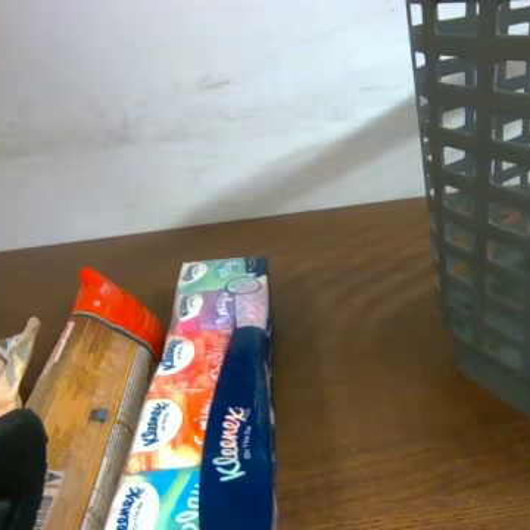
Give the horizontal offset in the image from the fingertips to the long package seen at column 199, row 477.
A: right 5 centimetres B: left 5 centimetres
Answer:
B: left 5 centimetres
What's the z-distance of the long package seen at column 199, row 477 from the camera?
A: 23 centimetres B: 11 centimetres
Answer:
A: 23 centimetres
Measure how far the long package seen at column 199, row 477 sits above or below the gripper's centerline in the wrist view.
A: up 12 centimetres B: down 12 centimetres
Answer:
B: down 12 centimetres
